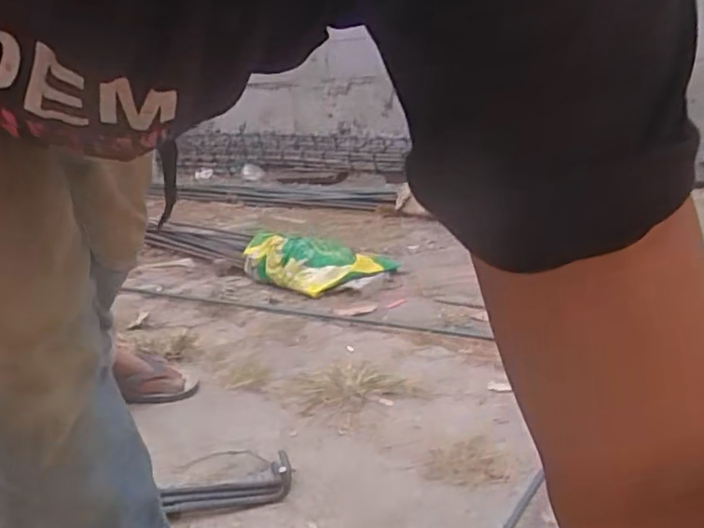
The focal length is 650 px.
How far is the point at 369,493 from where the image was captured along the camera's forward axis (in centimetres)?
87.1

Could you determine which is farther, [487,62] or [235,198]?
[235,198]

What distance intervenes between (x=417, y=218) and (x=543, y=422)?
1893 millimetres

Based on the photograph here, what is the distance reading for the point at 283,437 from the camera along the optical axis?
3.268 feet

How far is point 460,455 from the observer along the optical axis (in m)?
0.90

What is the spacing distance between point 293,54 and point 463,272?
1.34 metres

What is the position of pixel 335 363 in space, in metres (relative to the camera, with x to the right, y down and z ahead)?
(-0.032, 0.188, 1.229)

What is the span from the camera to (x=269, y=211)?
8.460 ft

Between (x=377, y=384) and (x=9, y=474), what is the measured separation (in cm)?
77.5

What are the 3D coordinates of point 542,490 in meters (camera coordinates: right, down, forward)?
(0.233, 0.278, 0.813)

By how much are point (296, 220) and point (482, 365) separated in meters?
1.41

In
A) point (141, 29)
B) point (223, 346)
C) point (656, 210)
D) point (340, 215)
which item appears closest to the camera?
point (656, 210)

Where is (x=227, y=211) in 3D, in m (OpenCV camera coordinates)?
(-0.529, -0.223, 2.722)

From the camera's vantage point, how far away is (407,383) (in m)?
1.11

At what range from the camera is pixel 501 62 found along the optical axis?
30.3 centimetres

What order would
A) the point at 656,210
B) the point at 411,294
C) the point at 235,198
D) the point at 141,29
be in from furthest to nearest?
1. the point at 235,198
2. the point at 411,294
3. the point at 141,29
4. the point at 656,210

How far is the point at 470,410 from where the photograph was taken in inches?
40.80

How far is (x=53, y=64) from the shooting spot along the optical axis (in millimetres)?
246

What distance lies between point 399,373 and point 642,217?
94.0 centimetres

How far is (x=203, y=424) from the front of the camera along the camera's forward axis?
1059 millimetres

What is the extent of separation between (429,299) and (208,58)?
1113 millimetres

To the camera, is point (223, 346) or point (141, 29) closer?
point (141, 29)
